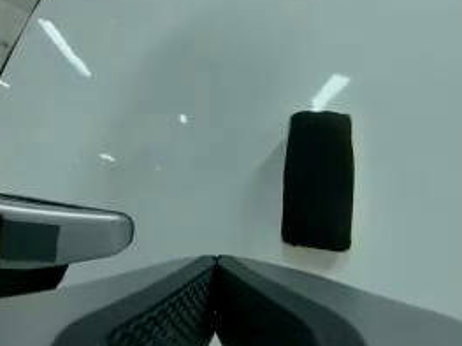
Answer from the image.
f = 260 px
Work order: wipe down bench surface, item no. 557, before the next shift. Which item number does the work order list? No. 557
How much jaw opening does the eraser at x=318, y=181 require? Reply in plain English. 57 mm, roughly.
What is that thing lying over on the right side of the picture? It is a plain black, roughly rectangular block that may be an eraser.
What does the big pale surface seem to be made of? It looks like a smooth, glossy material such as laminate or coated board.
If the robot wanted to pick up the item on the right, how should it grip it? Gently, across its narrow sides
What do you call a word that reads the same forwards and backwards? A palindrome
